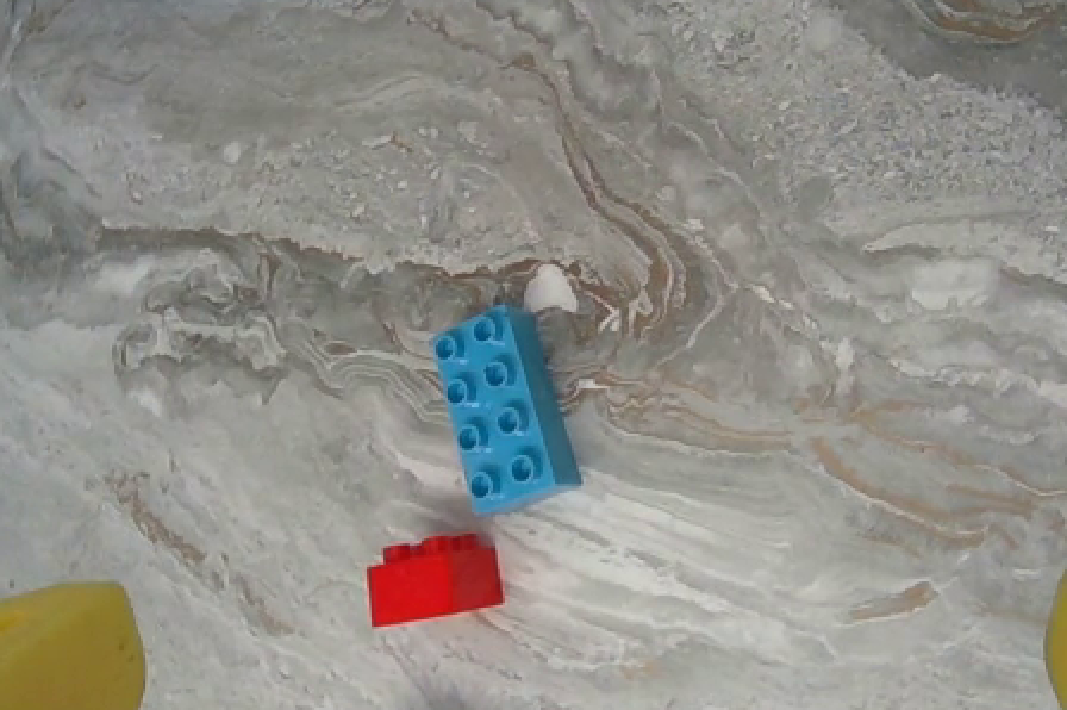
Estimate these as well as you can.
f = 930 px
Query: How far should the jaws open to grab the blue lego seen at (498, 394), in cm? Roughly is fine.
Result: about 4 cm
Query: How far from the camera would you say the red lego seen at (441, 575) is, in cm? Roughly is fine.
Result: about 29 cm
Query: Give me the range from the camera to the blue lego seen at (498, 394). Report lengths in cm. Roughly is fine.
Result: about 31 cm
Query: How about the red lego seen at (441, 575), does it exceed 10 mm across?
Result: yes
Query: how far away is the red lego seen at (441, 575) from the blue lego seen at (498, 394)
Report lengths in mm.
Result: about 60 mm
